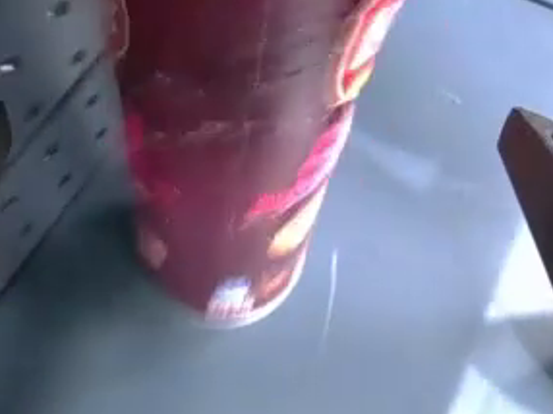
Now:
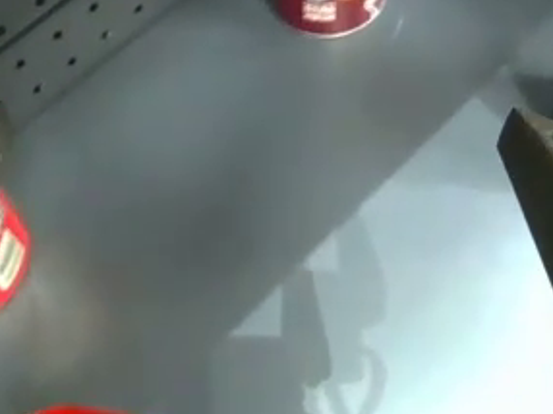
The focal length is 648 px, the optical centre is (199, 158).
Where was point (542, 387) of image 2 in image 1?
out of view
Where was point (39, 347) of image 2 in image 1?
out of view
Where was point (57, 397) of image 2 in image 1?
out of view
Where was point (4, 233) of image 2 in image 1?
out of view
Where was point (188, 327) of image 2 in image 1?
out of view
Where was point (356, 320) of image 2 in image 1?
out of view
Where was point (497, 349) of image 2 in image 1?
out of view
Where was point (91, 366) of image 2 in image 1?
out of view
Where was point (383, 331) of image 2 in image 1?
out of view
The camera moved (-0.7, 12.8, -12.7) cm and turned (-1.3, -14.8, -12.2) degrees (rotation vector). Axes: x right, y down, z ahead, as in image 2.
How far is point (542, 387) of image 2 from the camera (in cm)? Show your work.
Same point in image 1: out of view, so can't triangulate
Depth by eye ≈ 26.2 cm
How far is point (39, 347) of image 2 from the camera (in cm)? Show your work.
Same point in image 1: out of view, so can't triangulate
Depth by eye ≈ 29.8 cm
